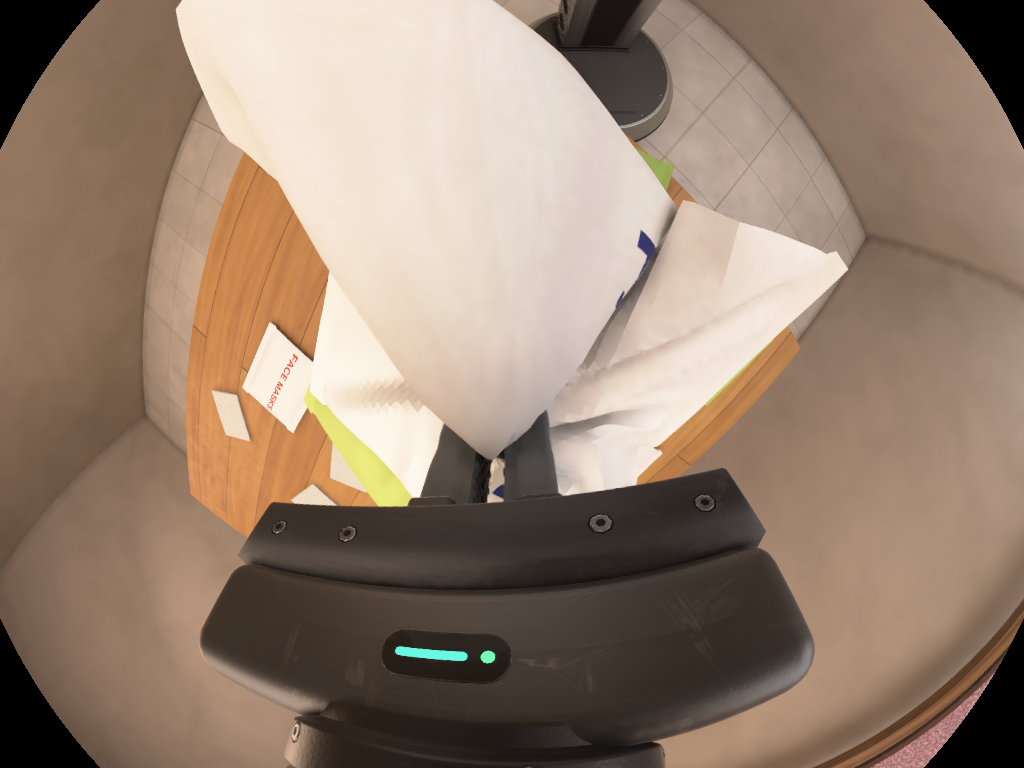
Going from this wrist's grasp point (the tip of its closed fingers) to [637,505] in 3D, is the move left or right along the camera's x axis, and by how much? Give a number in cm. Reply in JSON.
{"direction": "right", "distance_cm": 2.8}

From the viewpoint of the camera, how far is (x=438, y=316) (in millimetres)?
69

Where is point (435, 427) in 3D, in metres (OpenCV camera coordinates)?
(-0.041, 0.023, 0.176)

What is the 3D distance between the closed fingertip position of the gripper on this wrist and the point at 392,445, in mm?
95

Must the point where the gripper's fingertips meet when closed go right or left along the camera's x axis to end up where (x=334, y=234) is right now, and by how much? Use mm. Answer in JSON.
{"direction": "left", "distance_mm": 33}

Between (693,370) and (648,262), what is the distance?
6.3 centimetres

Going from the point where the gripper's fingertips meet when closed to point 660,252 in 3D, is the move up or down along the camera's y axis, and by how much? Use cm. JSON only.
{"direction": "up", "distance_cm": 5.3}

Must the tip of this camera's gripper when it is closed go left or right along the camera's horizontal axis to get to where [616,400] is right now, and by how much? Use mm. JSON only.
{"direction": "right", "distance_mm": 54}

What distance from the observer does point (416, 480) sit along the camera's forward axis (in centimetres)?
20.3

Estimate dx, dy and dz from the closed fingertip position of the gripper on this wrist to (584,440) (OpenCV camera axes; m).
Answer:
(0.040, 0.022, 0.013)

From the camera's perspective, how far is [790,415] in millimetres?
1189

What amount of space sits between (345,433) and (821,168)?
6.817 ft

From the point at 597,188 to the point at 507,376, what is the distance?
5.1cm

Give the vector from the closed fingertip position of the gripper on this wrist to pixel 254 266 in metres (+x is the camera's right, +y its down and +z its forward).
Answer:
(-0.534, -0.251, 0.384)

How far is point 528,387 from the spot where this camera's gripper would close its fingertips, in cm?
6.9

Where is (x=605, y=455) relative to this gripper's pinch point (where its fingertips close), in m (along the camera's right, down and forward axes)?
(0.058, 0.035, 0.036)

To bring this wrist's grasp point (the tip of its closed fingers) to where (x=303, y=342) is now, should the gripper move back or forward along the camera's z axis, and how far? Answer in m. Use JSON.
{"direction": "forward", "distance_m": 0.462}

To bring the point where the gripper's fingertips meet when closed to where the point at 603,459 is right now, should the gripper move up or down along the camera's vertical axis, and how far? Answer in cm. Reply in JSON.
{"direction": "down", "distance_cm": 3.6}

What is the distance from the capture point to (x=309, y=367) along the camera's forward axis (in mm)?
627

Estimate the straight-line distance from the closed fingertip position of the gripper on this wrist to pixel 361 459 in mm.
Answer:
154
